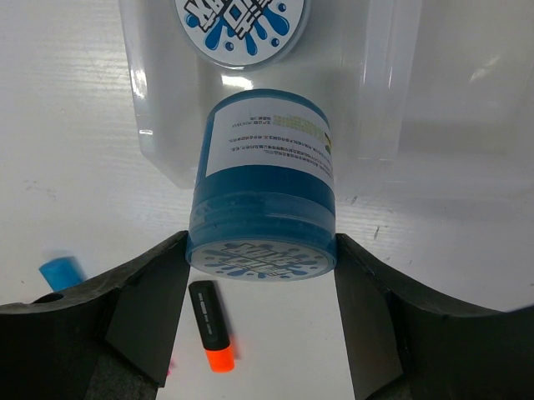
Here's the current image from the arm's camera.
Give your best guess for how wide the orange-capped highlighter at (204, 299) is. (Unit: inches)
1.0 in
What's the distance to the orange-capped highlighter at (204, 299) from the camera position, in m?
0.299 m
